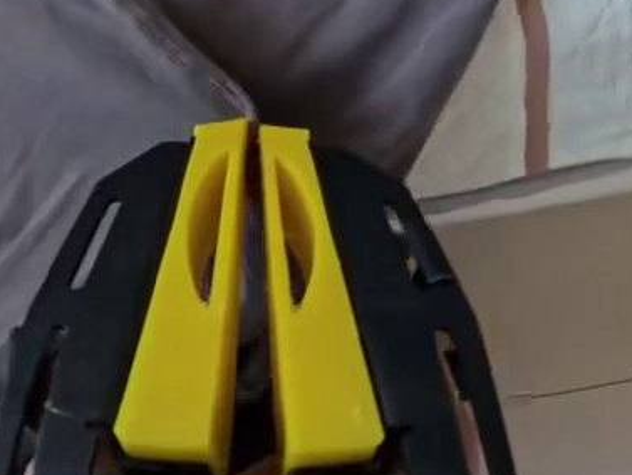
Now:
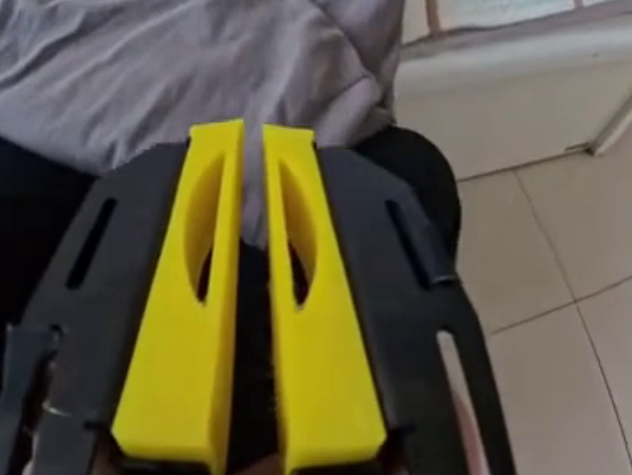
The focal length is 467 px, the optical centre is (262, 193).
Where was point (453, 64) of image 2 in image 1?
[570, 196]
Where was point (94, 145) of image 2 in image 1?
hidden
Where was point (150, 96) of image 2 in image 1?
hidden
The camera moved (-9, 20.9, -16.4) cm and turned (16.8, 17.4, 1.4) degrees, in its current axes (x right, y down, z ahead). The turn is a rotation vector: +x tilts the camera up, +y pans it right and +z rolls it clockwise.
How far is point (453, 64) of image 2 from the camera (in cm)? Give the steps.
Same point in image 1: (570, 196)
Lens distortion: too large to triangulate
Depth: about 44.7 cm
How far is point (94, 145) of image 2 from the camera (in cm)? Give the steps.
Same point in image 1: hidden, so can't triangulate
Depth: about 29.5 cm
